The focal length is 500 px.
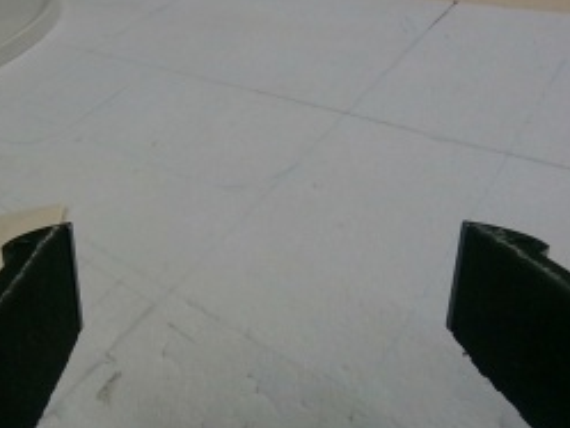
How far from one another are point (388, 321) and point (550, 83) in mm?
151

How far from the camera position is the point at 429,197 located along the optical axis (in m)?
0.196

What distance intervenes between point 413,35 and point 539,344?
0.244 meters

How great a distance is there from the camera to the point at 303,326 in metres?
0.159

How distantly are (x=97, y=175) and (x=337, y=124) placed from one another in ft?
0.380

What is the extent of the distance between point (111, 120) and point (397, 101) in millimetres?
149

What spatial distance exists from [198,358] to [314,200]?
0.262 ft

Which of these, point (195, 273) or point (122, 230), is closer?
point (195, 273)

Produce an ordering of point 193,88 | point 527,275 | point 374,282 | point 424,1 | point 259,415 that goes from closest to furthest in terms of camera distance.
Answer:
point 527,275
point 259,415
point 374,282
point 193,88
point 424,1

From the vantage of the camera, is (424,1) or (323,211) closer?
(323,211)

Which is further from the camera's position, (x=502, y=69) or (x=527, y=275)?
(x=502, y=69)

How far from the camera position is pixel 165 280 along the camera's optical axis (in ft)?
0.582

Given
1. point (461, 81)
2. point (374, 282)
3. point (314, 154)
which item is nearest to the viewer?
point (374, 282)

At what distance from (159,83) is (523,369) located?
25.5 cm

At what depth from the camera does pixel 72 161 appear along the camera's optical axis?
0.242m

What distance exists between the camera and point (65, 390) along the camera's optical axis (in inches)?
5.81

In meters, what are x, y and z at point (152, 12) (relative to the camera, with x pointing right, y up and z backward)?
(-0.102, 0.154, -0.374)

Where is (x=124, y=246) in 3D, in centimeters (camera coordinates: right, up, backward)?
(-6.4, -1.3, -19.3)

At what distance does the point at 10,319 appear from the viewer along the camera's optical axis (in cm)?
6.6

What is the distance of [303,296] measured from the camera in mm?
167

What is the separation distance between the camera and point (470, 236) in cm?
9.7

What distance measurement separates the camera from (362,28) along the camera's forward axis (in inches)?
12.05

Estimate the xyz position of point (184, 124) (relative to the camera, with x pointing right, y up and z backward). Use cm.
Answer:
(-5.2, 4.6, -25.4)
